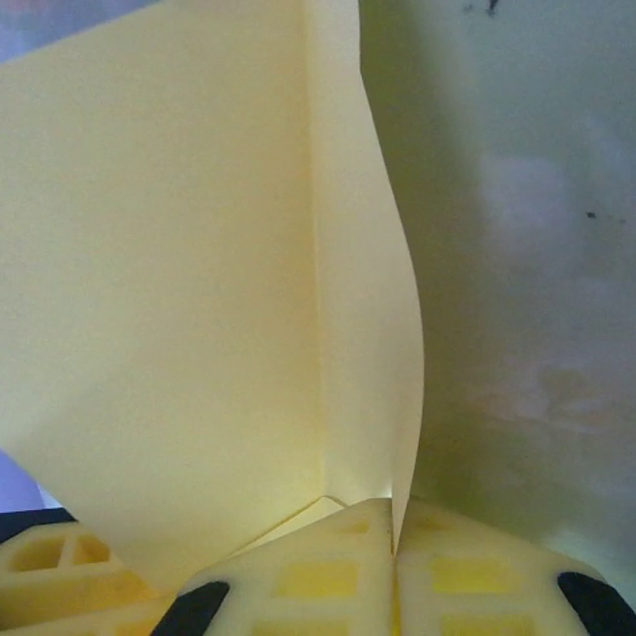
The approach-axis offset between the TCP and the paper at pixel (188, 318) is 0.5 in.
The side-to-side move that centers the gripper on the paper at pixel (188, 318) is 1.4 in to the left.
To face the paper at pixel (188, 318) head-on, the arm should shift in its camera frame up.
